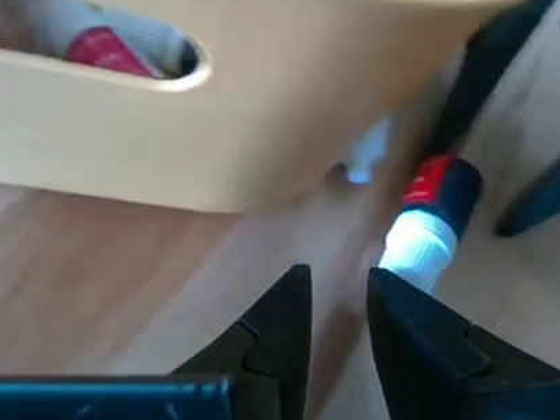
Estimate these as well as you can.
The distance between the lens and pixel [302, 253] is 4.8 in.
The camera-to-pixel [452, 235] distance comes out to 4.4 in.
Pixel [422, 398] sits 2.8 in from the camera.
